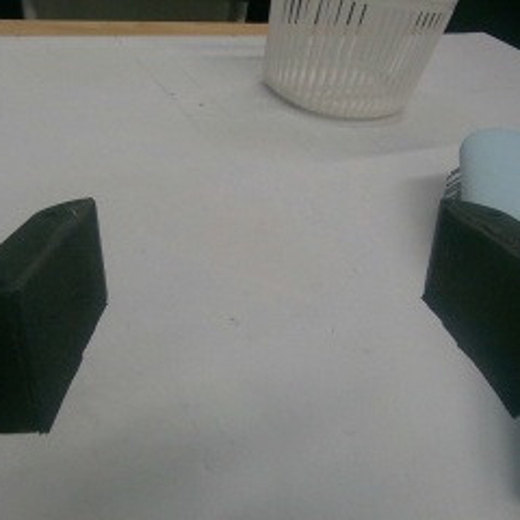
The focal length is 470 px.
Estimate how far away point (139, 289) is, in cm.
19.8
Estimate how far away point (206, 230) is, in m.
0.235
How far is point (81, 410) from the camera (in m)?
0.154
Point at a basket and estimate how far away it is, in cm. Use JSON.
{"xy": [349, 48], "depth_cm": 32.1}
